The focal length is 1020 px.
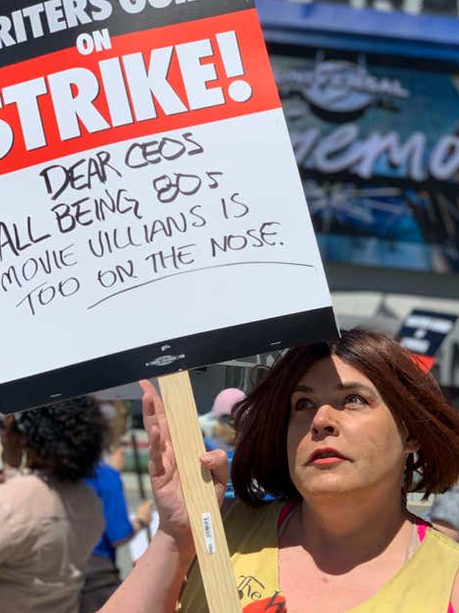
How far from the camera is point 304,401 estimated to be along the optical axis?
192cm

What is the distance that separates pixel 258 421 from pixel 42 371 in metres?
0.45

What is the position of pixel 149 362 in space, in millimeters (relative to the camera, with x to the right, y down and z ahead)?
(-140, 98, 1791)

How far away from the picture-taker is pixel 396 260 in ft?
93.8

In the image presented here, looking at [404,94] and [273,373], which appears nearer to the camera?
[273,373]

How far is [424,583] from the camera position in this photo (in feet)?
5.64

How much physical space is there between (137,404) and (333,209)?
25.9 m

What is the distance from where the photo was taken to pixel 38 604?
134 inches

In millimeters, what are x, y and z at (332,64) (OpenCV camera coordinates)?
(2820, -6629, 28426)

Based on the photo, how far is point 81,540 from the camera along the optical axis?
3.54 m

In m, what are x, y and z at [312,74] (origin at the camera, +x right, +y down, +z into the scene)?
(2.27, -6.33, 28.30)

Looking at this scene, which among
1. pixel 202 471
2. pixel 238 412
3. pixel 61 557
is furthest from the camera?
pixel 61 557

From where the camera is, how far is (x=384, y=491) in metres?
1.84

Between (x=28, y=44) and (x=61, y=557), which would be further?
(x=61, y=557)

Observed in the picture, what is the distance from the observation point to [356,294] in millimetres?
30284

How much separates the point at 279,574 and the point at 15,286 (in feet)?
2.34

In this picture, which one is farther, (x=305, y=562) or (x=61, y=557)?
(x=61, y=557)

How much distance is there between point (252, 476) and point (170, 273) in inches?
19.4

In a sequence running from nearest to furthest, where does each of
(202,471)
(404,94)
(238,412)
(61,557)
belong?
(202,471) < (238,412) < (61,557) < (404,94)

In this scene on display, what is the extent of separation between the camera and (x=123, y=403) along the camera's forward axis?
5134 millimetres

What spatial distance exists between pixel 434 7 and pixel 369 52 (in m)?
2.38

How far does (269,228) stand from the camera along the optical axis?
182 cm

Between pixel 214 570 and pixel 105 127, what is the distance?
0.81 metres
